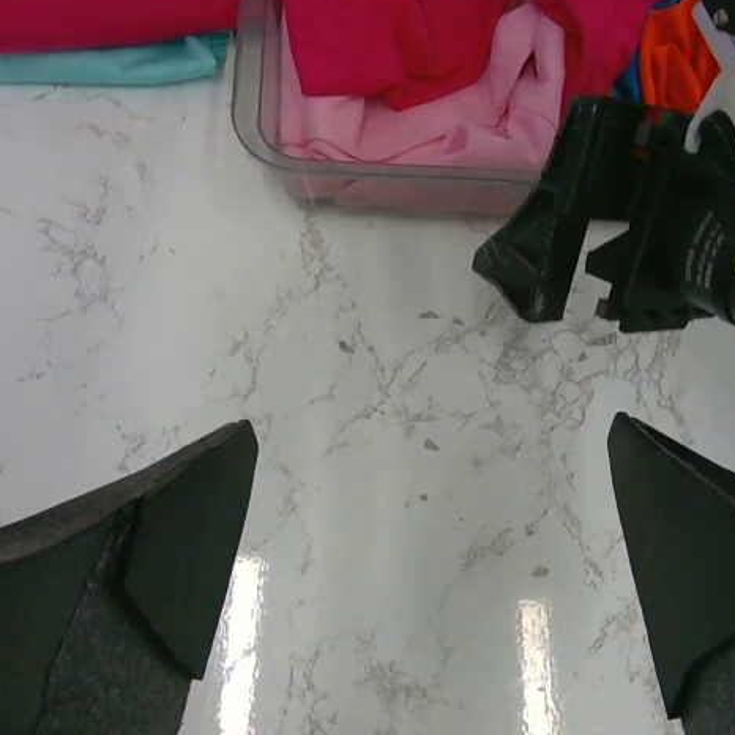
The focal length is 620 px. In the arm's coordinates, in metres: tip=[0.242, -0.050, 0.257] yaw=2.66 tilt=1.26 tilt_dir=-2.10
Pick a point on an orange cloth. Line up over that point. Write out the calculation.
Orange cloth: pixel (682, 68)
Spot straight below the gripper: (375, 539)
Error right in the picture ≈ 0.207 m
Error up in the picture ≈ 0.324 m
Picture right, in the arm's axes = (cos(yaw), sin(yaw)) = (cos(2.66), sin(2.66)) = (-0.886, 0.463)
Picture up, in the arm's axes = (-sin(yaw), cos(yaw)) = (-0.463, -0.886)
Move = error right × picture right + error up × picture up = 0.207 × (-0.886, 0.463) + 0.324 × (-0.463, -0.886) = (-0.333, -0.191) m
New position = tip + move = (0.242, -0.050) + (-0.333, -0.191) = (-0.091, -0.241) m
Length of the move = √((-0.333)² + (-0.191)²) = 0.384 m
Lined up already (within 0.02 m)? 0.384 ≥ 0.02, so no
